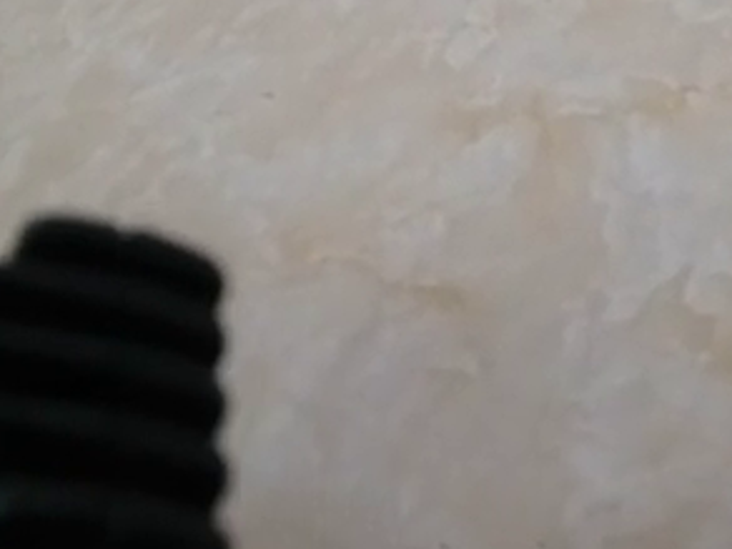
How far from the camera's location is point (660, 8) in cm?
33.2

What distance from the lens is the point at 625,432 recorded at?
25.7 centimetres

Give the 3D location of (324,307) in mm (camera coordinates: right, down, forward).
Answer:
(-10, 8, 325)

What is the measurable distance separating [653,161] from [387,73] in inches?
4.00

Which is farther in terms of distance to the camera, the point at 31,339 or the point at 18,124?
the point at 18,124

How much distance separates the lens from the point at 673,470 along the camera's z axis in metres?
0.246

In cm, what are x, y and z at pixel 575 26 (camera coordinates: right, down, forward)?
(5.7, -6.8, 34.5)

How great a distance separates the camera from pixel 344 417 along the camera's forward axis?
298 millimetres

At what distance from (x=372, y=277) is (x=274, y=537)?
0.239ft

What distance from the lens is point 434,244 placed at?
0.319 meters

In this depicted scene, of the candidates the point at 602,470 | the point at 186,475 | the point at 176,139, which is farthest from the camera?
the point at 176,139

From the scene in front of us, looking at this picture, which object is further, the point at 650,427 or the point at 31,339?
the point at 650,427

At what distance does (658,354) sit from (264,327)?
0.110 metres

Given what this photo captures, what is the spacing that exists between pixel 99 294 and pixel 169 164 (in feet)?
1.097

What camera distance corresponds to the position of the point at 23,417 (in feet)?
0.203

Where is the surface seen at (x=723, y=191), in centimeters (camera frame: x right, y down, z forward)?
(8.1, -1.9, 28.4)

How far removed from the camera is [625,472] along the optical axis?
0.251m

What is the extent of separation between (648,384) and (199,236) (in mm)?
155

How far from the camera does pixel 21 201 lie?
0.433m

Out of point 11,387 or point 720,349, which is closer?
point 11,387

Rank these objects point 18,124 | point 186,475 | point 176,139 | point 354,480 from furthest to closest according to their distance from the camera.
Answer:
point 18,124 > point 176,139 > point 354,480 > point 186,475

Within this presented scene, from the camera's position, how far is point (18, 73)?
1.617ft
